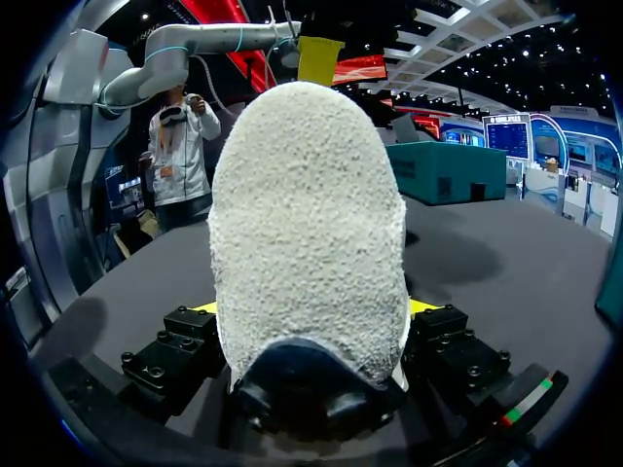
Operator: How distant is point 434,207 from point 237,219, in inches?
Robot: 16.9 inches
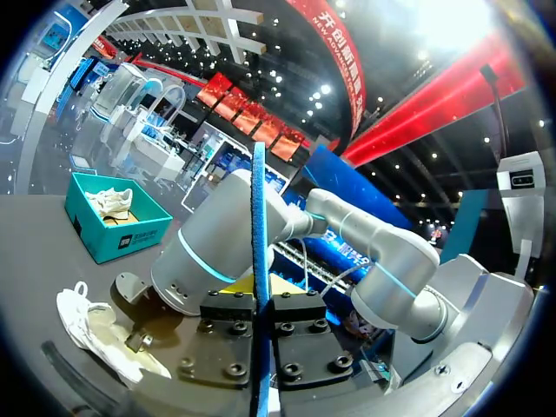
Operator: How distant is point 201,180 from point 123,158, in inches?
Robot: 106.2 inches
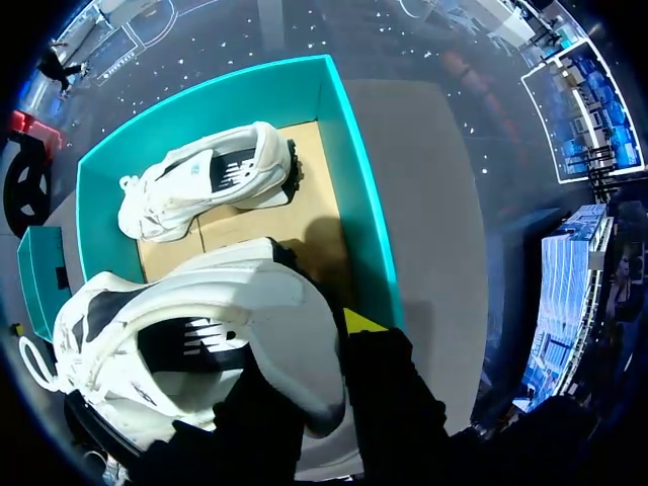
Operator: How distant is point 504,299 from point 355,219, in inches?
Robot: 17.7 inches
